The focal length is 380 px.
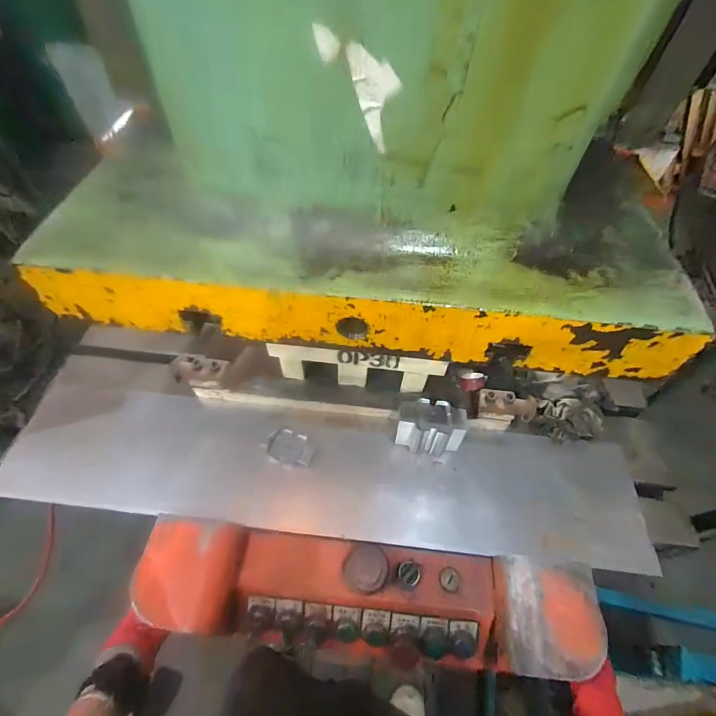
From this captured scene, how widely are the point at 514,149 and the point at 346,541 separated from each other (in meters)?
0.51

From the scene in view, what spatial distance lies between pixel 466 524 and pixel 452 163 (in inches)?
20.18

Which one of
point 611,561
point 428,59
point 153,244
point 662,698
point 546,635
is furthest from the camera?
point 662,698

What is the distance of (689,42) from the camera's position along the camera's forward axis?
16.17 inches

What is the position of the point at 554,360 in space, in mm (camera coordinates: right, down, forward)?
(190, 2, 364)

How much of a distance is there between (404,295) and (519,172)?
0.440 ft

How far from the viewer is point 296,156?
1.027 ft

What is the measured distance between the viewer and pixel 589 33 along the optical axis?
0.787 feet

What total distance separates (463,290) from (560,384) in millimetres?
417

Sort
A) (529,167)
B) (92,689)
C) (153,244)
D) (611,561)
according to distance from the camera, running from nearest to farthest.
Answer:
(529,167) → (153,244) → (92,689) → (611,561)

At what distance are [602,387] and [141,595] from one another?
784mm

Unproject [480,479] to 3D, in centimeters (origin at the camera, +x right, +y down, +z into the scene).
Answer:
(19.8, 19.7, 61.1)

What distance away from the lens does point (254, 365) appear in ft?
2.17

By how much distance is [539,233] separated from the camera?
1.171 feet

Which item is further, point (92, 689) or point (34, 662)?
point (34, 662)

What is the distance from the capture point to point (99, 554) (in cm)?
132.6

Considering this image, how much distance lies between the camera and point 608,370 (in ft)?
1.22

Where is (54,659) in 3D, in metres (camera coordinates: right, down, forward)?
(-0.967, 0.961, 1.201)

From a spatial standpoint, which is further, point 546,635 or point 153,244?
point 546,635

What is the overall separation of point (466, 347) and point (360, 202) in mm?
166

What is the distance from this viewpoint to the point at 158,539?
500 millimetres

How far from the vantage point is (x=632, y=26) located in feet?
0.80

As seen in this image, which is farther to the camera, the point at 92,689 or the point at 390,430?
the point at 390,430
